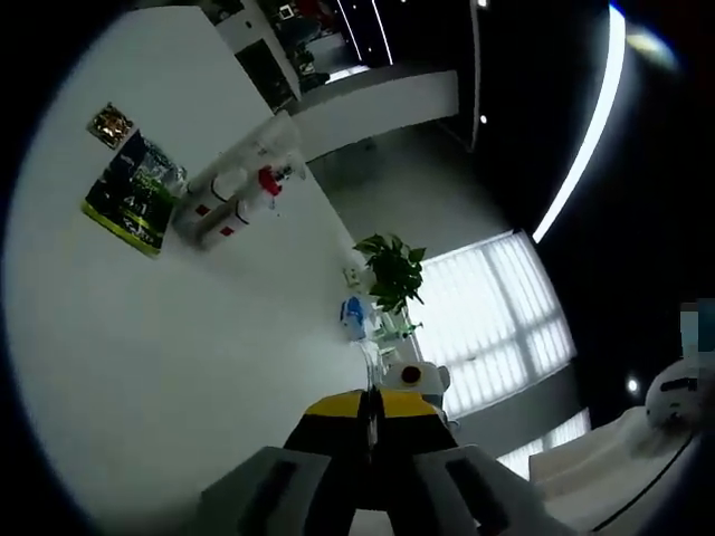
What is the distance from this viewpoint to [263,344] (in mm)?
333

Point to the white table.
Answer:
(168, 357)

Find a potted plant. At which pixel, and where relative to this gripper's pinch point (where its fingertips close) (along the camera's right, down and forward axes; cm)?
[389,268], offset (9.7, -11.6, 91.9)

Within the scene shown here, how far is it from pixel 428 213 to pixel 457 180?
0.719m

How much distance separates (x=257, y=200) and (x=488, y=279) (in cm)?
256.7

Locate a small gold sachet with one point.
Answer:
(112,126)

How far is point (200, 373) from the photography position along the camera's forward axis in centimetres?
19.5

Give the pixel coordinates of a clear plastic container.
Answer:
(272, 136)

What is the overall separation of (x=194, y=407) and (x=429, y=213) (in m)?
2.890

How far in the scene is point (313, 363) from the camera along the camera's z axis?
1.541ft

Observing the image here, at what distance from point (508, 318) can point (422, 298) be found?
3.238 feet

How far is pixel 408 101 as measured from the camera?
209.1 centimetres

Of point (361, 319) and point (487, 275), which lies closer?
point (361, 319)

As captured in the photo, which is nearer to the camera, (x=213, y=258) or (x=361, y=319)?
(x=213, y=258)

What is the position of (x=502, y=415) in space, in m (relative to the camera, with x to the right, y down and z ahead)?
(1.386, 1.370, 1.869)

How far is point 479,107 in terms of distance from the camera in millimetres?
2005

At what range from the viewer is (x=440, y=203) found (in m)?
2.742

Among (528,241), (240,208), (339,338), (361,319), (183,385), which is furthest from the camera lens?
(528,241)

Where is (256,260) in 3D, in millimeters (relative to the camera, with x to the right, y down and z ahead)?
(-202, -41, 394)

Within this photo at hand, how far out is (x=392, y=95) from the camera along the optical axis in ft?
6.549

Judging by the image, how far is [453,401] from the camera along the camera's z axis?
205.1cm

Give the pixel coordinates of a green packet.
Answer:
(134,193)
